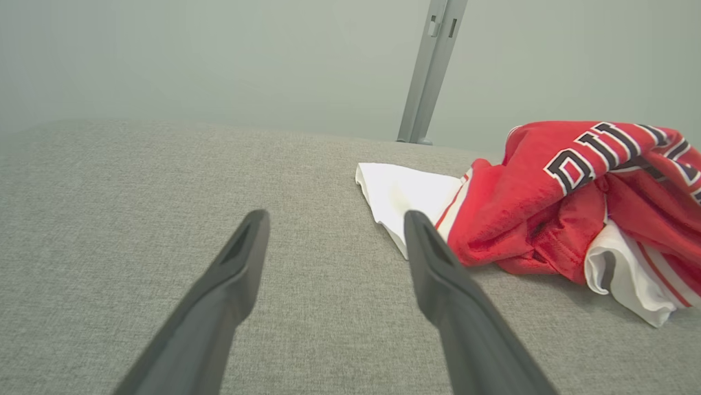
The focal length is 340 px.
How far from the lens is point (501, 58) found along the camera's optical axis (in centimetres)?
73.8

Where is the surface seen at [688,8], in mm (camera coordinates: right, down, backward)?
(714, -398, -715)

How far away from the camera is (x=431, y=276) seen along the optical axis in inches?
3.23

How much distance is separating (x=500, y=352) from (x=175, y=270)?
0.208 metres

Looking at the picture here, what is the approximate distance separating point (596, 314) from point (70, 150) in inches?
19.14

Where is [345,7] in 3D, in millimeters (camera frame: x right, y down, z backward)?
(-10, -363, -642)

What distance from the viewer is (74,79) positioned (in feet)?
2.118

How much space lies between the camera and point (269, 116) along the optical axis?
0.742 metres

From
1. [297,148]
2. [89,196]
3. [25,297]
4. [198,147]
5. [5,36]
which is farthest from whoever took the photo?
[5,36]

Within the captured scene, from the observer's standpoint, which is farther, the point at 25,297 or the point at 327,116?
the point at 327,116

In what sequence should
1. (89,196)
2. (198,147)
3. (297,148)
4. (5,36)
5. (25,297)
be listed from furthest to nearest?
(5,36)
(297,148)
(198,147)
(89,196)
(25,297)

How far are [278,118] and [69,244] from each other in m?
0.573

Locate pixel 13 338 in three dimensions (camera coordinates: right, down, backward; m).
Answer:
(-0.182, 0.076, -0.160)

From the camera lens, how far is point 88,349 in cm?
16.4

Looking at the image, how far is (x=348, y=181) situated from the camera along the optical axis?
0.336m

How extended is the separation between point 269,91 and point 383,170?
479mm

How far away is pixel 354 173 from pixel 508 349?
29.6cm

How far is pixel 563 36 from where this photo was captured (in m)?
0.725

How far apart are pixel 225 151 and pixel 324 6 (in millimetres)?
429

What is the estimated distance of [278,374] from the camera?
0.174 meters

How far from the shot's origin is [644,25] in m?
0.727

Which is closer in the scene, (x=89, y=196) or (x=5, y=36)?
(x=89, y=196)
